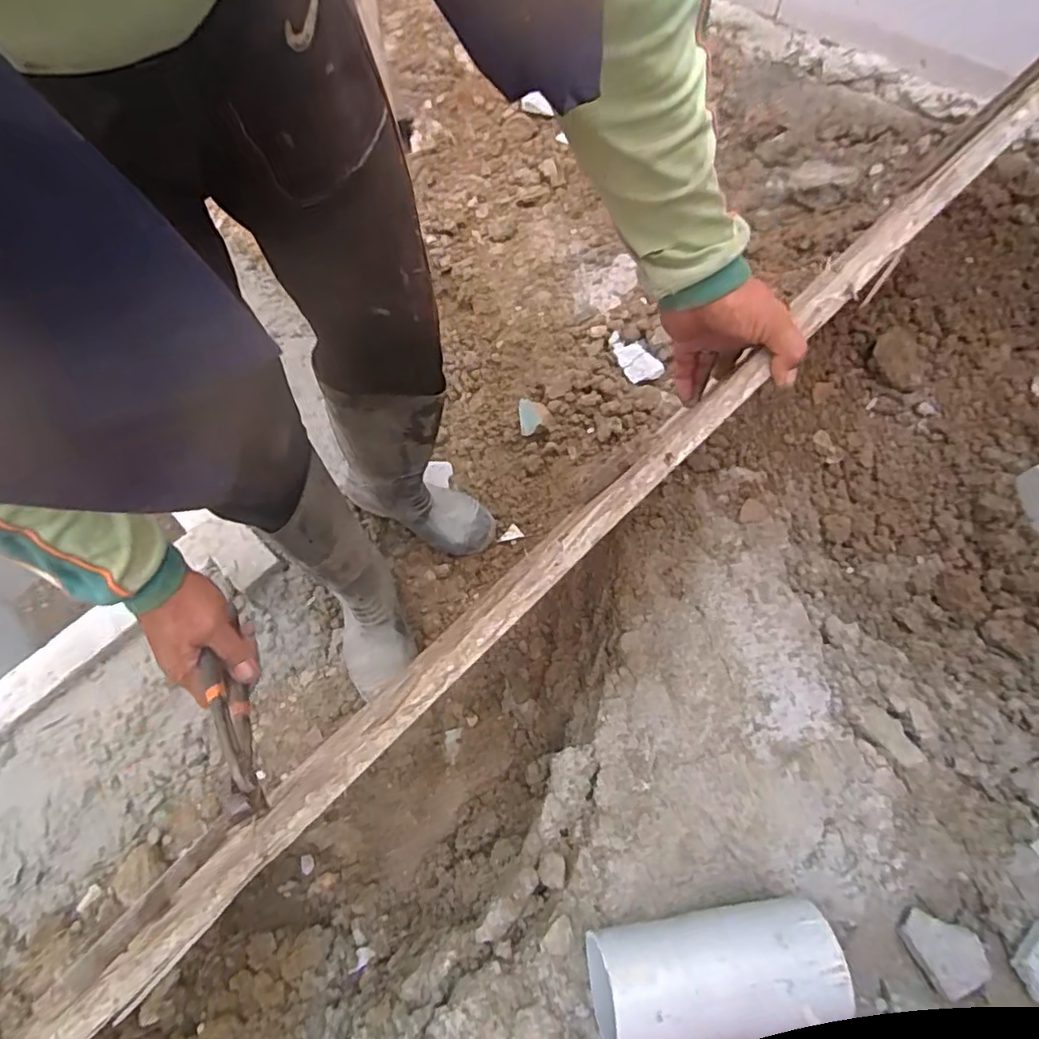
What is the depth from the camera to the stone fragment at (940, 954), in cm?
55.0
